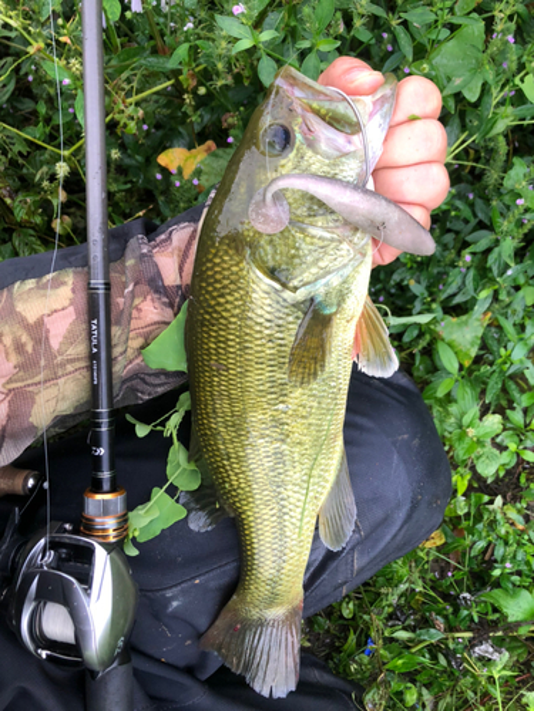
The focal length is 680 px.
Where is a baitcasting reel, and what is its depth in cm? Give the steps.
Pixel: (73, 599)
Edge pixels: (50, 526), (100, 671)
Size in pixels = √((100 - 50)² + (671 - 526)²) = 153 px
Physical size ≈ 8.3 cm
Depth = focal length × physical size / size in pixels = 680 × 8.3 / 153 = 36.9 cm
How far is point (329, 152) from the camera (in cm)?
33.8
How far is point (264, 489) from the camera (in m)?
0.393
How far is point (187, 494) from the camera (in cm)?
42.7
